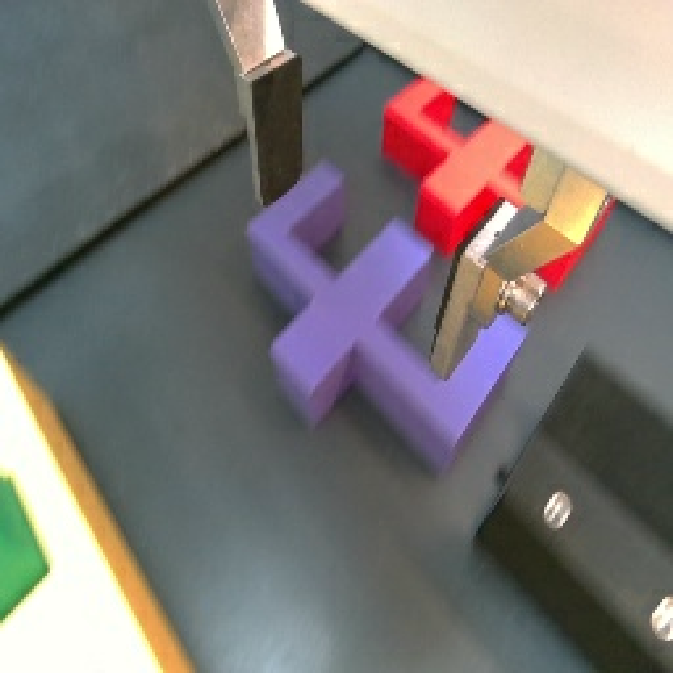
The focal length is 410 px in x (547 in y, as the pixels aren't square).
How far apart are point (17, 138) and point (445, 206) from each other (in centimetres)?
27.2

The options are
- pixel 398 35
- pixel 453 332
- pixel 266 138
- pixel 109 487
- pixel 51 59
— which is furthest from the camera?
pixel 51 59

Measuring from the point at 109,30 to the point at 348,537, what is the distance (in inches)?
11.53

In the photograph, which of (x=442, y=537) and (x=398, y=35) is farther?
(x=442, y=537)

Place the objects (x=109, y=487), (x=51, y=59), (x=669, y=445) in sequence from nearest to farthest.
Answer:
(x=669, y=445)
(x=109, y=487)
(x=51, y=59)

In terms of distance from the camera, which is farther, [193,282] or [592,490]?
[193,282]

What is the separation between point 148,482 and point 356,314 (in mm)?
128

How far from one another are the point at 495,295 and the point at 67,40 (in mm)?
300

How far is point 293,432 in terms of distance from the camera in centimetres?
22.6

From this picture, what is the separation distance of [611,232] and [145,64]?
0.35 m

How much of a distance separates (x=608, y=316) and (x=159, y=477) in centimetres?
27.8

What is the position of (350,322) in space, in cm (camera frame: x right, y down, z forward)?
(1.2, -0.7, 22.1)

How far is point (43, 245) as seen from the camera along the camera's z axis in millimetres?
267

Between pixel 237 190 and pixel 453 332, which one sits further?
pixel 237 190

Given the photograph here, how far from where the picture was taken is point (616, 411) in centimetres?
19.7

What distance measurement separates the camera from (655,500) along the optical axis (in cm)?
19.1

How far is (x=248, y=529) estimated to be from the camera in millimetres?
203

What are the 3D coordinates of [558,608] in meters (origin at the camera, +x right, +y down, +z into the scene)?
(0.097, 0.085, 0.172)

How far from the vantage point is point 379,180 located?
318mm

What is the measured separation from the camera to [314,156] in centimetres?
33.2

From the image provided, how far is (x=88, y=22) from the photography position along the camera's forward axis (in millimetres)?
273

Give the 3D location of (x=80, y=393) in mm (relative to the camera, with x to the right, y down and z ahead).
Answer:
(-145, 23, 238)

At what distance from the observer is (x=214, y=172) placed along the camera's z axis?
1.066ft
